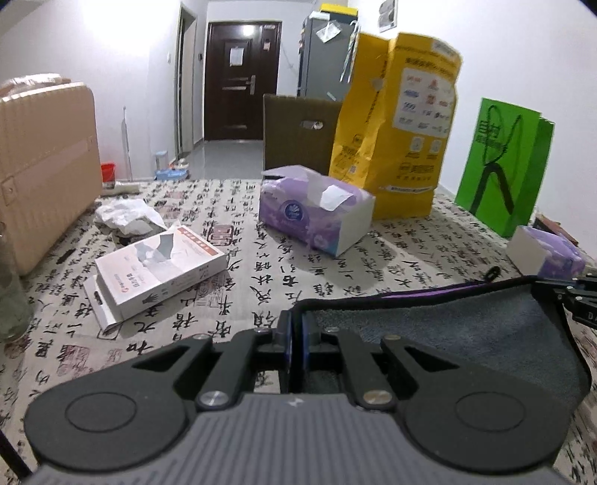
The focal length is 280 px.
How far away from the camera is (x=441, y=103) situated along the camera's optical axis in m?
0.320

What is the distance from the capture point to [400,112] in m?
0.331

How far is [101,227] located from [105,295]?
7.19 inches

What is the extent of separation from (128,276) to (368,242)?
30.1 cm

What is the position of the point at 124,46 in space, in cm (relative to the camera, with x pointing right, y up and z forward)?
(-153.7, 180.1, 160.5)

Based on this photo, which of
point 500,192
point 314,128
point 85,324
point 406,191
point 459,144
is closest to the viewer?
point 85,324

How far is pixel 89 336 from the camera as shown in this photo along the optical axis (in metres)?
0.194

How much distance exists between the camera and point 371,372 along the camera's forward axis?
7.0 cm

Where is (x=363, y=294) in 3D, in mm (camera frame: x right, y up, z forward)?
(70, -47, 286)

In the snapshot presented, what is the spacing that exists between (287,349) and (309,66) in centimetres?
297.2

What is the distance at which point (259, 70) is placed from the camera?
3.573 m

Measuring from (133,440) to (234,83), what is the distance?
14.788 feet

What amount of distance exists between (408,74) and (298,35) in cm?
427.0

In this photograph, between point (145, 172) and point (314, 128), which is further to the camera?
point (145, 172)

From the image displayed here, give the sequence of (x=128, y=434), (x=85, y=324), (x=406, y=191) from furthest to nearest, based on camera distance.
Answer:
1. (x=406, y=191)
2. (x=85, y=324)
3. (x=128, y=434)

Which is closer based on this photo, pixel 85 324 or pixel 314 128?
pixel 85 324

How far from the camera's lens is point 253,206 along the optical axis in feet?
1.471

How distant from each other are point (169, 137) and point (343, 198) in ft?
10.034

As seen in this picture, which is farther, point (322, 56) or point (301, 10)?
point (301, 10)

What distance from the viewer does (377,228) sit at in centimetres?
41.9

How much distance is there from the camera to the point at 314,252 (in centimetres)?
34.7

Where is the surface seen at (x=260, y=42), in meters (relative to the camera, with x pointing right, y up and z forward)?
(-0.558, 3.141, 3.350)

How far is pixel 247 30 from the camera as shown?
3230 millimetres
